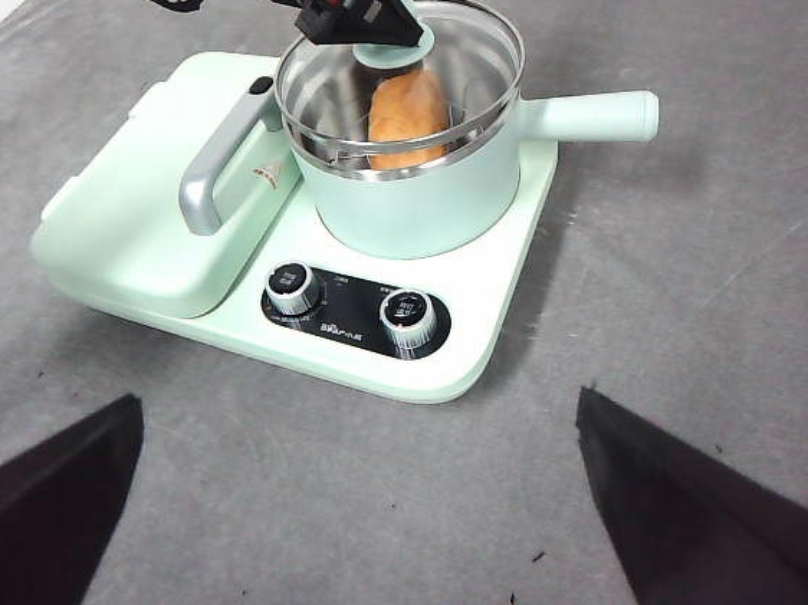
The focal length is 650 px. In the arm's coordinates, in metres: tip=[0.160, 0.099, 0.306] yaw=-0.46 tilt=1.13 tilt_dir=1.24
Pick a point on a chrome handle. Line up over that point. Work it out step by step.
Chrome handle: at (256, 105)
Spot straight below the gripper: below the picture
Offset right in the picture ≈ -0.116 m
Offset up in the picture ≈ 0.338 m
Picture right, in the arm's axes = (cos(yaw), sin(yaw)) = (cos(-0.46), sin(-0.46)) = (0.896, -0.444)
Picture up, in the arm's axes = (-sin(yaw), cos(yaw)) = (0.444, 0.896)
Move = offset right × picture right + offset up × picture up = -0.116 × (0.896, -0.444) + 0.338 × (0.444, 0.896) = (0.046, 0.354) m
Goal = tip + move = (0.160, 0.099) + (0.046, 0.354) = (0.206, 0.453) m
Length of the move = √(0.046² + 0.354²) = 0.357 m
Lined up to begin with (within 0.02 m)? 0.357 ≥ 0.02, so no
